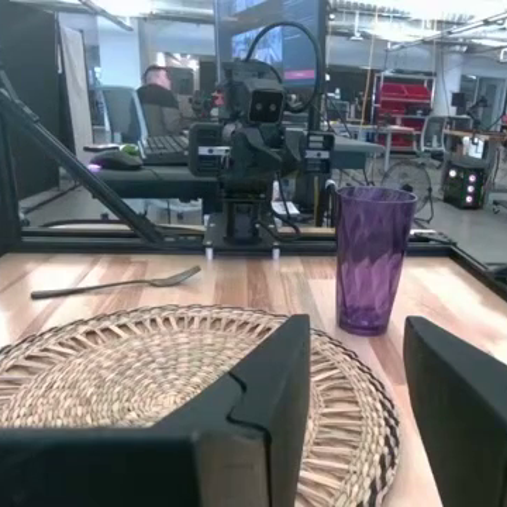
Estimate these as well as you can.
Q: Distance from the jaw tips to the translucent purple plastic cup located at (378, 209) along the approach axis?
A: about 35.3 cm
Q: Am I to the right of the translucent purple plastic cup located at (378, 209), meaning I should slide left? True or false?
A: false
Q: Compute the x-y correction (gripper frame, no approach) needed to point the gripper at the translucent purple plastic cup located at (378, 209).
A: right by 5.3 cm; down by 6.4 cm
